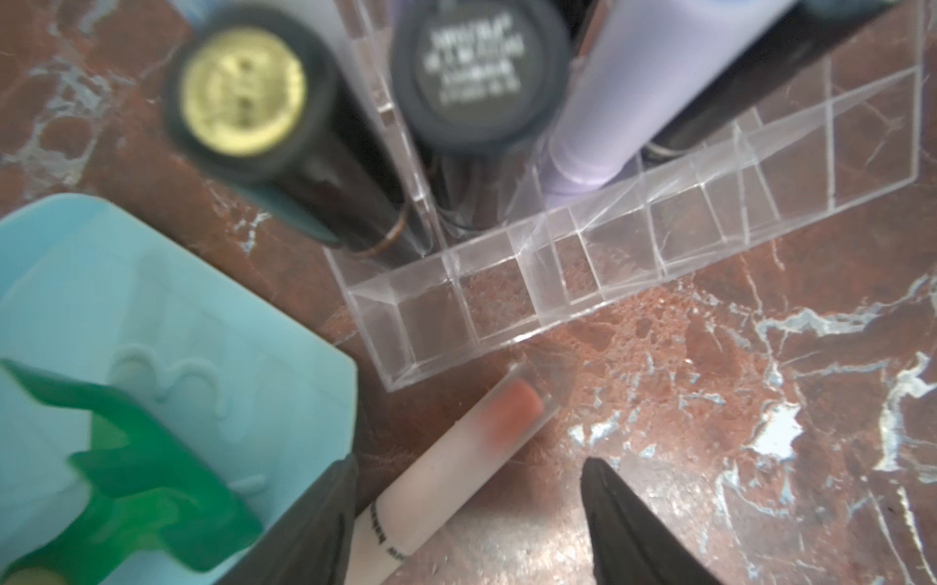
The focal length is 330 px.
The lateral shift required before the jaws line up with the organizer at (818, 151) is thirteen centimetres right.
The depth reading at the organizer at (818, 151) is twelve centimetres.
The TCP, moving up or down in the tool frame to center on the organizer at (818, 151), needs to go eight centimetres up.
